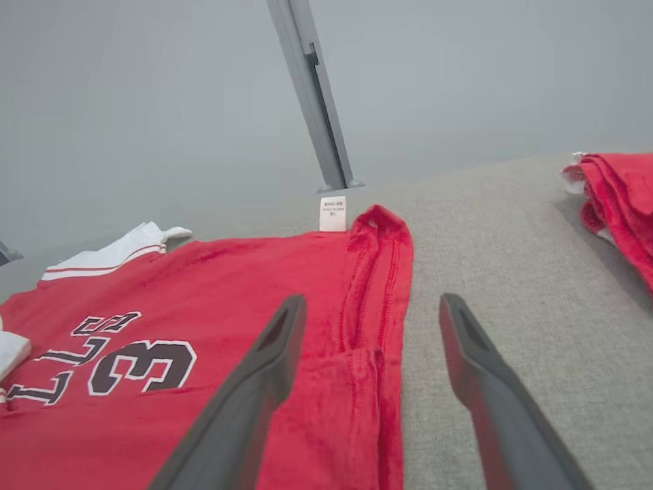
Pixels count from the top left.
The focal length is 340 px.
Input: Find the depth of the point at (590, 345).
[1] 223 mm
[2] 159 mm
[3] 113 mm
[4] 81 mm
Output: 2
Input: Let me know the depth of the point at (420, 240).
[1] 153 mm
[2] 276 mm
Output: 2
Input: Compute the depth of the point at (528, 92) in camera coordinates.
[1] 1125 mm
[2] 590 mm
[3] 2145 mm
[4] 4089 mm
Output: 2
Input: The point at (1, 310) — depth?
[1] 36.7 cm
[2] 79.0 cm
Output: 1
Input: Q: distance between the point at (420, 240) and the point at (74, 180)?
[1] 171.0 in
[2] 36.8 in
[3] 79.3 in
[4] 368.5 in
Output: 2
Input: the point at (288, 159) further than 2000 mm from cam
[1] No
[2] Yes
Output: 1
